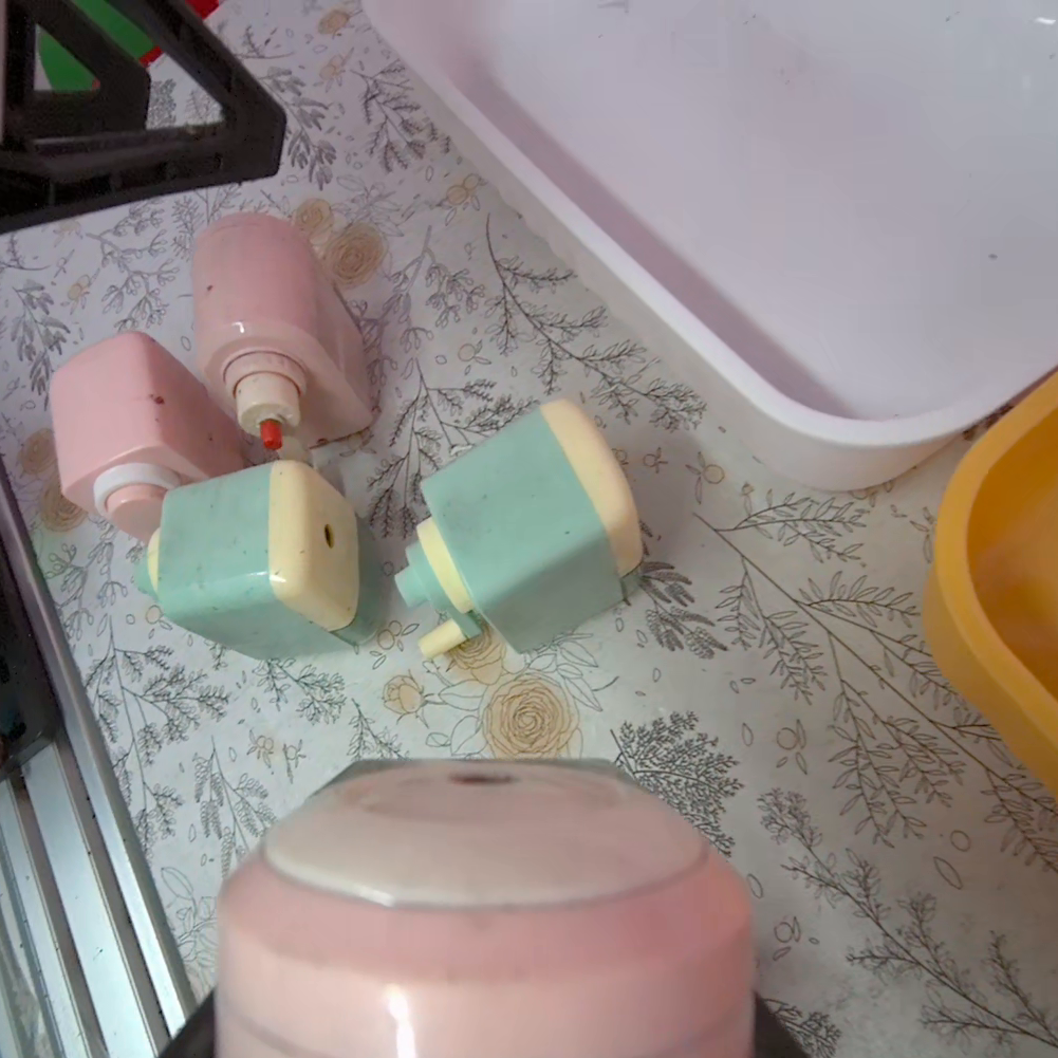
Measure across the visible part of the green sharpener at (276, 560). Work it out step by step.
Real span ≈ 8.3 cm
Opposite edges: (147, 581), (361, 547)
Apparent span = sqrt((361 - 147)^2 + (581 - 547)^2) = 217 px
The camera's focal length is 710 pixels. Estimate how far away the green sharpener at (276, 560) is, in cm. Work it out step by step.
Distance from the camera = focal length * real span / apparent span = 710 * 8.3 / 217 = 27.2 cm
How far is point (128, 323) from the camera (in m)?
0.43
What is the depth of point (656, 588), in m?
0.30
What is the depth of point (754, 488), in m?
0.30
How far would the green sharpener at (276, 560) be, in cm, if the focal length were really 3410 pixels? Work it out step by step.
Distance from the camera = focal length * real span / apparent span = 3410 * 8.3 / 217 = 130.4 cm
